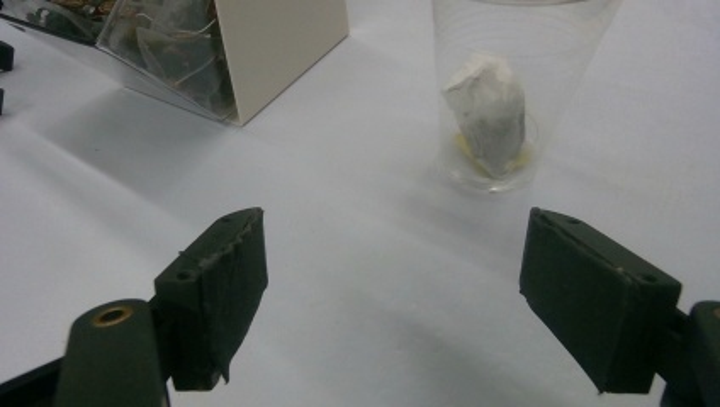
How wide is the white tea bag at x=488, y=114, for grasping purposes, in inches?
About 1.1 in, judging by the image.
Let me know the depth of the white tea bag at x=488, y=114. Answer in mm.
Estimated at 149 mm.
